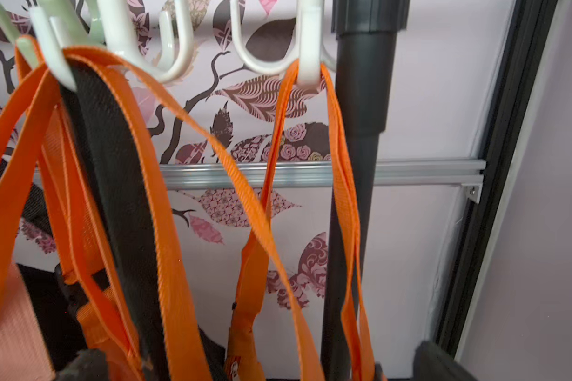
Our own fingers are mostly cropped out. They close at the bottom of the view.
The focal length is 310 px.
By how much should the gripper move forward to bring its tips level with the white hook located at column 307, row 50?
approx. 8.0 cm
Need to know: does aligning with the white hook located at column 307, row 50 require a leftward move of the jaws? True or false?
false
